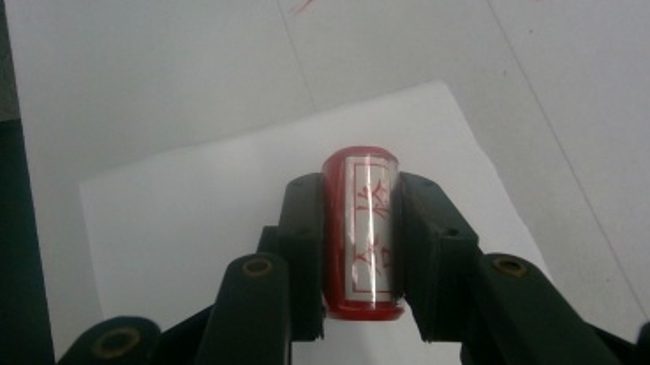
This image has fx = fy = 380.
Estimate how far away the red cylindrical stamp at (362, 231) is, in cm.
9.1
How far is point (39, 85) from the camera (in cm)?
14.5
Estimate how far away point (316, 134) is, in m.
0.147
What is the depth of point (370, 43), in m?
0.162
